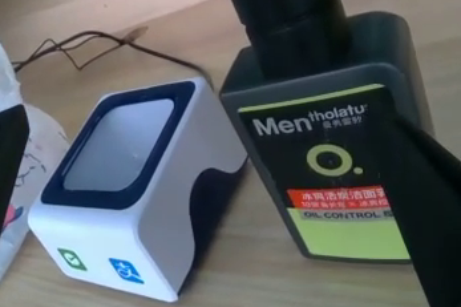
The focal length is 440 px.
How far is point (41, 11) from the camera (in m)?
0.712
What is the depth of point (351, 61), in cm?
13.2
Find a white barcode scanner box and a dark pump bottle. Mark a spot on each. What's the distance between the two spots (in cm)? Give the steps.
White barcode scanner box: pixel (128, 210), depth ≈ 20.5 cm
Dark pump bottle: pixel (324, 67), depth ≈ 13.7 cm
Offset in the image plane ≈ 8.8 cm
Depth offset = 20.5 − 13.7 = 6.8 cm
Total distance = √(offset in the image plane² + depth offset²) = √(8.8² + 6.8²) = 11.1 cm
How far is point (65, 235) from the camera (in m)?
0.237
